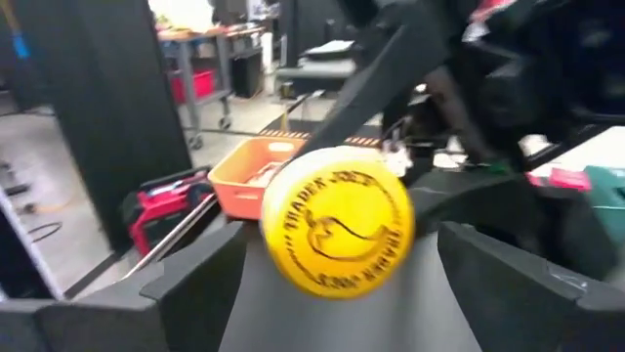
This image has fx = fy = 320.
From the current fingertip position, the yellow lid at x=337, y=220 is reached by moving 0.00 m to the left, 0.01 m up and 0.01 m back.
